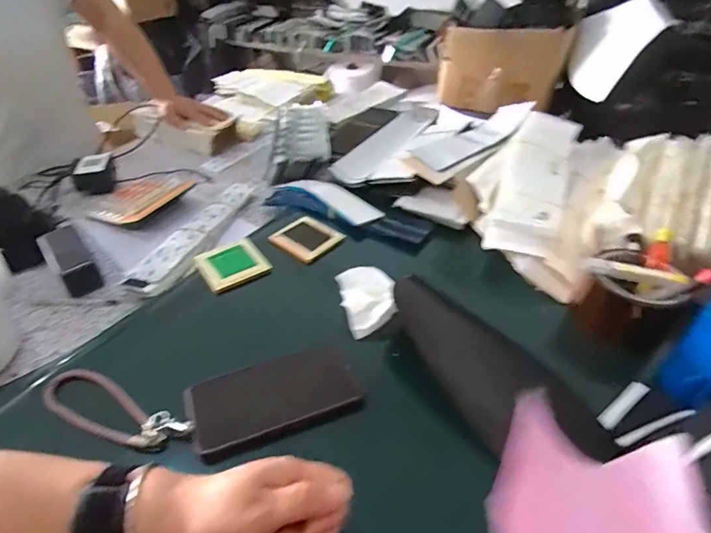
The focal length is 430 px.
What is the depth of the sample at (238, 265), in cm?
59.2
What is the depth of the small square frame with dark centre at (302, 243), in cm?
64.0
